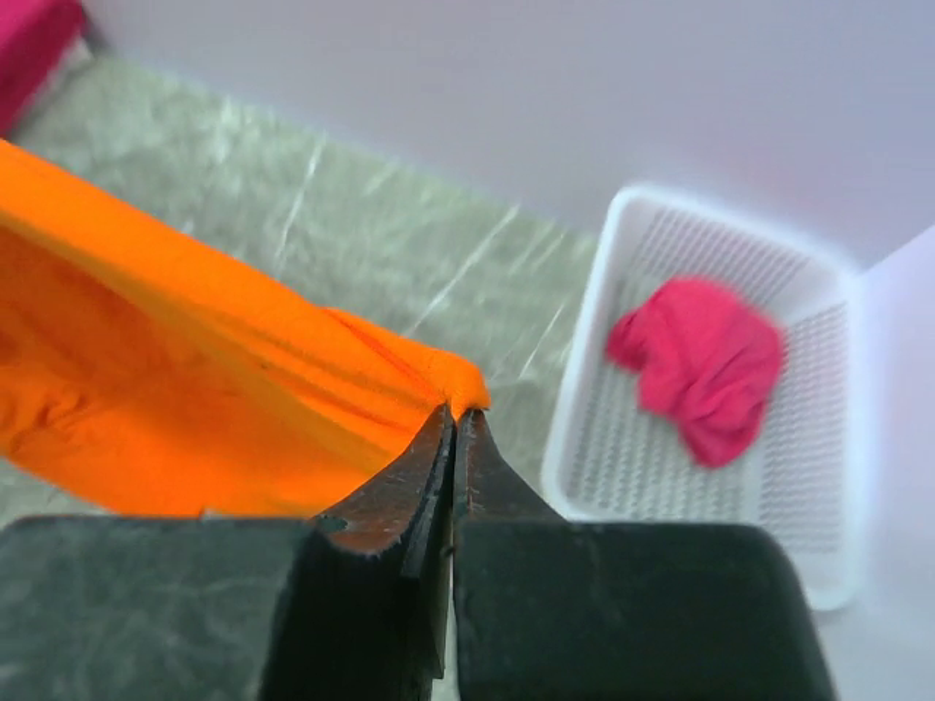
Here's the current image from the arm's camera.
Input: Which way should someone move the crumpled crimson-pink t-shirt seen at 701,365 so it appears centred left-to-right in the photo, with the camera unchanged?
Output: Left
Input: Does the white basket seen at 826,468 have to move left or right to be centred horizontally in the picture?
Output: Left
Input: Is the crumpled crimson-pink t-shirt seen at 701,365 less than 30 cm in width? Yes or no?
Output: Yes
